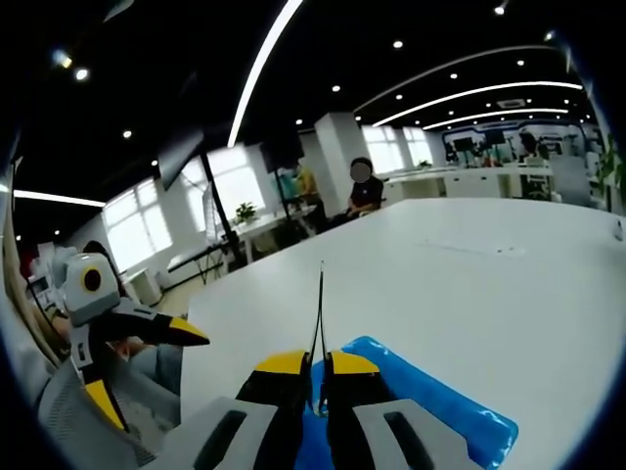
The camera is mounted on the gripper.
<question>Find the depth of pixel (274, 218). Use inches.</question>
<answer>Approximately 84.6 inches.</answer>
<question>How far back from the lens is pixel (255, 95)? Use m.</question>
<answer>About 2.484 meters.</answer>
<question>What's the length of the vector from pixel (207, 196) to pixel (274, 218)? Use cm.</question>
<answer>134.3 centimeters</answer>
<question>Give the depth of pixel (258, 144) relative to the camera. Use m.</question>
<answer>Estimated at 3.984 meters.</answer>
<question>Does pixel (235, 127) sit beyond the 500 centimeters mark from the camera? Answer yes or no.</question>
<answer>no</answer>
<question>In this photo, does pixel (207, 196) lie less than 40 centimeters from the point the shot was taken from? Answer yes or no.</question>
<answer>no</answer>
